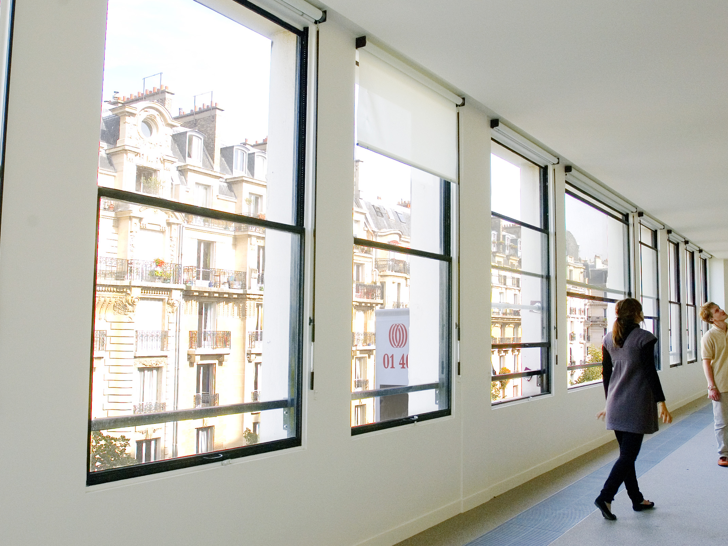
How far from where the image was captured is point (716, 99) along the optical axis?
4.96 meters

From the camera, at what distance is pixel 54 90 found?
2427 mm

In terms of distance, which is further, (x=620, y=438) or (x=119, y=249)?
(x=620, y=438)

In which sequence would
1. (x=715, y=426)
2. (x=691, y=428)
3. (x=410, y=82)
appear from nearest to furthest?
(x=410, y=82) < (x=715, y=426) < (x=691, y=428)

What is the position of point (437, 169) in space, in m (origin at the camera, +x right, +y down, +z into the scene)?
(0.53, -0.75, 4.80)

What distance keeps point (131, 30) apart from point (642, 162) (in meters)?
5.62

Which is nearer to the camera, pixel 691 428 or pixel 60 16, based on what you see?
pixel 60 16

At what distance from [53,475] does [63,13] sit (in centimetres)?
168

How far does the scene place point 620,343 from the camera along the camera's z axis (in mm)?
4494

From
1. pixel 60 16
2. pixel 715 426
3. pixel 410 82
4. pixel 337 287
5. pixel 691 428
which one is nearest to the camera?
pixel 60 16

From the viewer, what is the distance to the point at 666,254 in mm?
11592

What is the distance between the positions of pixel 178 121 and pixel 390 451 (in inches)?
92.1

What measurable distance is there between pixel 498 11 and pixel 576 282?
15.3 feet

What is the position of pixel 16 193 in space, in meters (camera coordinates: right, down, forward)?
(-1.20, -0.27, 2.30)

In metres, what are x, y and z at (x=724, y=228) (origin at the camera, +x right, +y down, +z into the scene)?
(6.01, -0.75, 11.16)

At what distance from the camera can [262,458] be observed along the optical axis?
3.23 metres

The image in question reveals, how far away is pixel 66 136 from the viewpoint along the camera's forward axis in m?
2.47

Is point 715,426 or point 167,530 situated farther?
point 715,426

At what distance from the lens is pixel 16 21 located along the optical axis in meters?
2.32

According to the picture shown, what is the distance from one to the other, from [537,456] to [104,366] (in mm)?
4646

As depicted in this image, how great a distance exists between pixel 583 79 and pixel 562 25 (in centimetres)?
93

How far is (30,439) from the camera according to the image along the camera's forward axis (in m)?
2.31

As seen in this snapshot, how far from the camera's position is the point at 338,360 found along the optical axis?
3800 millimetres
